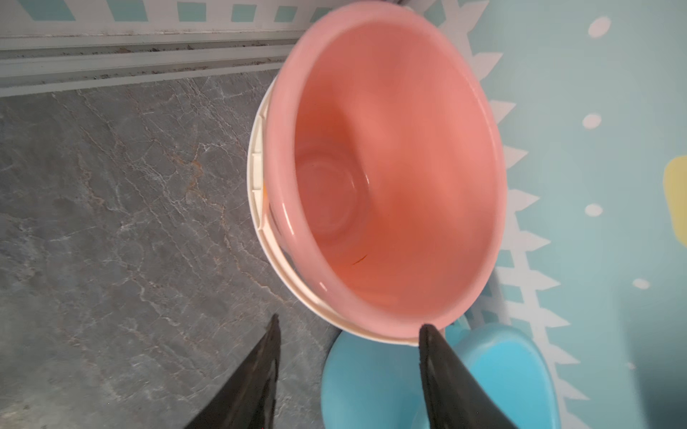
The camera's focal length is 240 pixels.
Compared with pixel (424, 85), is pixel (622, 71) farther from the camera? True or false?
true
checking depth order, pixel (428, 31) or pixel (437, 97) nearer the camera?
The closer one is pixel (428, 31).
how far away is pixel (399, 320) from the camera in this shot
Use cm.
That's 15.0 cm.
Please give distance of pixel (565, 289) from pixel (88, 81). Use cm.
Close to 63.1 cm.
If I'm looking through this camera, how far away is pixel (88, 81)? Use cm.
It's 22.1 cm away.
Tell me the distance from the viewpoint to pixel (565, 289). Use cm.
Roughly 36.5 cm from the viewpoint.
Estimate the real-world distance between pixel (424, 85) and pixel (622, 71). Use cm.
Approximately 22.9 cm.
